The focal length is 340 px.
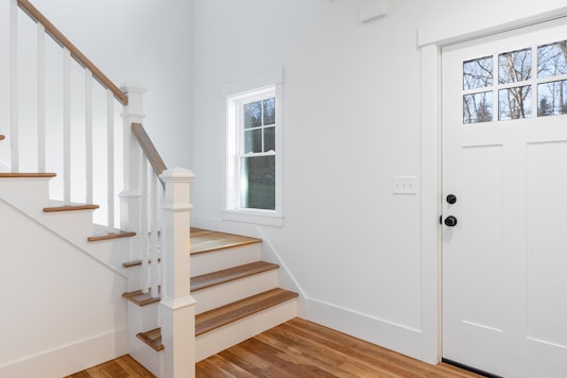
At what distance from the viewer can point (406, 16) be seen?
86.5 inches

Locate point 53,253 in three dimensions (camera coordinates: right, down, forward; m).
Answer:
(-1.32, 0.37, 2.02)

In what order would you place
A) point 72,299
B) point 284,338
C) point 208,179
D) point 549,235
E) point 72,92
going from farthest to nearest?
point 208,179 > point 72,92 > point 284,338 > point 72,299 > point 549,235

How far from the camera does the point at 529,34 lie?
178 cm

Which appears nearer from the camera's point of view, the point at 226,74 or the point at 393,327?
the point at 393,327

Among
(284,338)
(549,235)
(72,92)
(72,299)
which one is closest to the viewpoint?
(549,235)

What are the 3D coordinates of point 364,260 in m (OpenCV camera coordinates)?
(0.60, 0.53, 2.49)

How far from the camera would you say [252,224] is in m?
3.37

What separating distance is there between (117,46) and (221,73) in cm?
110

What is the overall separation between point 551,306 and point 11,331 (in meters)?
2.90

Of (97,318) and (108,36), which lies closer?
(97,318)

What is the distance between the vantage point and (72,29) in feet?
11.0

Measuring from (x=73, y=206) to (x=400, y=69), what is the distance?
2.24 metres

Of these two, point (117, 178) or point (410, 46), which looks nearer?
point (410, 46)

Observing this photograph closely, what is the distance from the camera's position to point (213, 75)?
3.80 m

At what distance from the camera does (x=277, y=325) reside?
2.74 m

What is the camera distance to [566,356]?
1.72 meters

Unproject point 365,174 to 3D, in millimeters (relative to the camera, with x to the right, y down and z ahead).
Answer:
(607, -107, 2457)

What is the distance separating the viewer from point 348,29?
2.52 m

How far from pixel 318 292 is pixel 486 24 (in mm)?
2197

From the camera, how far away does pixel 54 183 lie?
3.30m

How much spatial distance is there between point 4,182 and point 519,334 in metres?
2.92

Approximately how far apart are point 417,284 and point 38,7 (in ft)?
13.1
